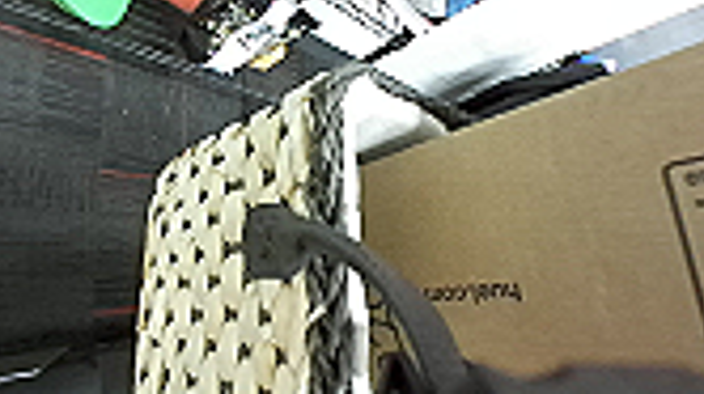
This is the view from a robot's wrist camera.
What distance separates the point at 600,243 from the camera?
259 millimeters
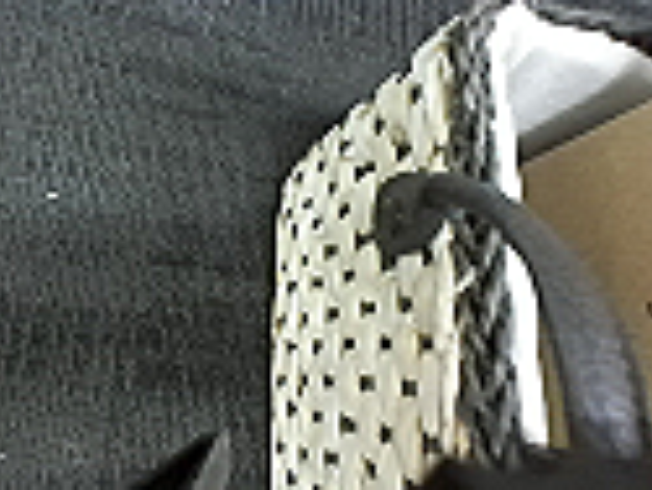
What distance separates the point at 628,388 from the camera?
88 millimeters
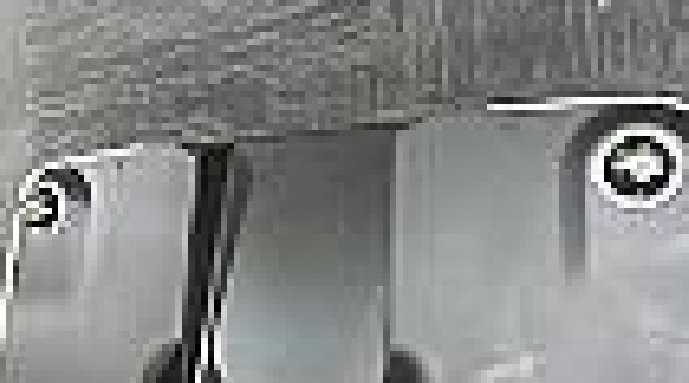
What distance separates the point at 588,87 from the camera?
661 millimeters
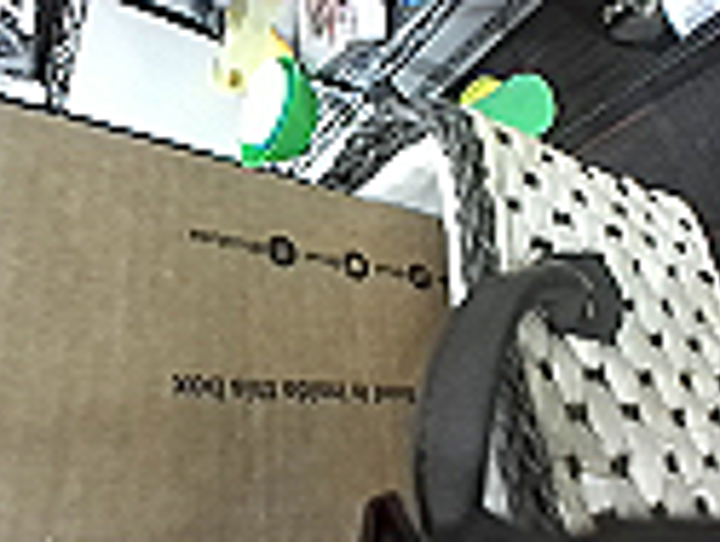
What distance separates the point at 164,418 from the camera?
170 millimeters
